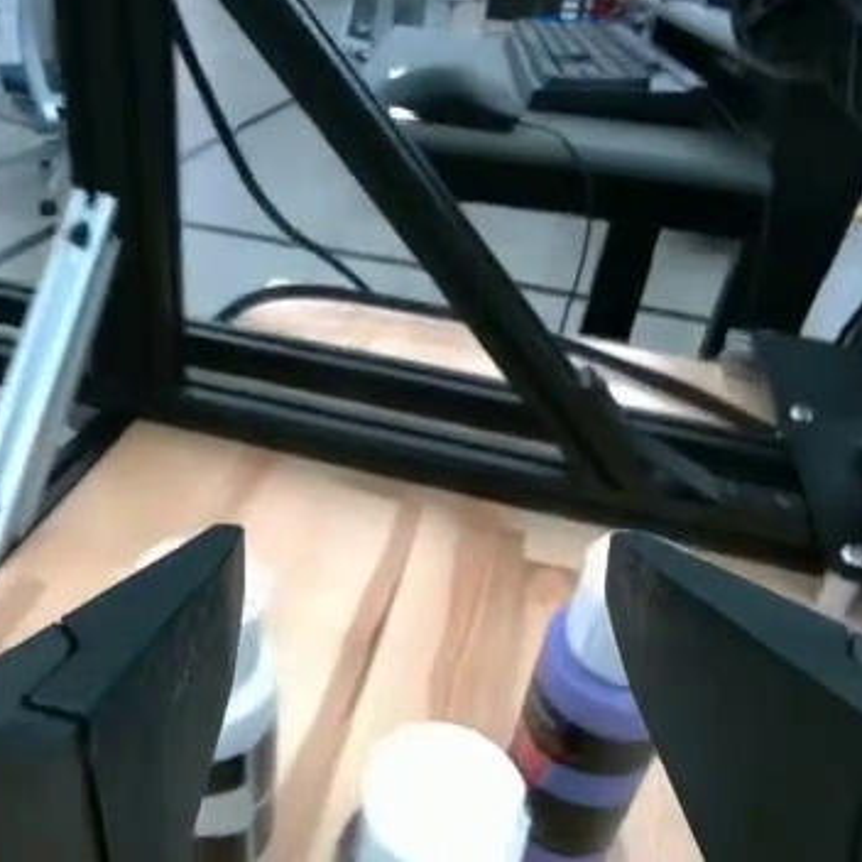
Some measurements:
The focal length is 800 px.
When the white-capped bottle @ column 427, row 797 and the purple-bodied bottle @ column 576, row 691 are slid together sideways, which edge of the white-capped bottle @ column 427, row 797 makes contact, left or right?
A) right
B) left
A
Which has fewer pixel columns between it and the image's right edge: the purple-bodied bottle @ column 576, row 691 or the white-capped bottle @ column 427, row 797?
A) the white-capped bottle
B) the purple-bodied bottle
B
